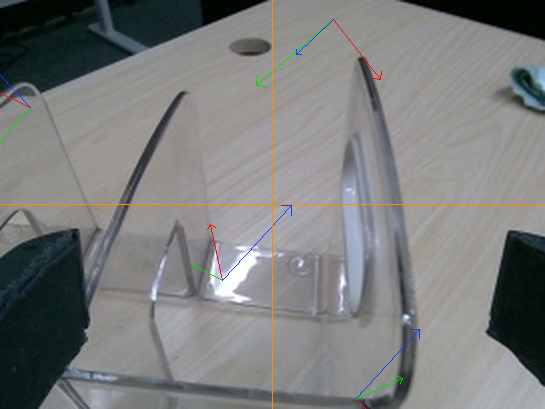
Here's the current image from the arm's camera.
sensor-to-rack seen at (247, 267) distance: 28.2 cm
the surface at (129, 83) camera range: 45.1 cm
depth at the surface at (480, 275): 28.3 cm
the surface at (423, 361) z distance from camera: 23.9 cm
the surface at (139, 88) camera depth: 44.2 cm
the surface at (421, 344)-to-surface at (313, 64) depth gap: 23.9 cm
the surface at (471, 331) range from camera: 25.4 cm
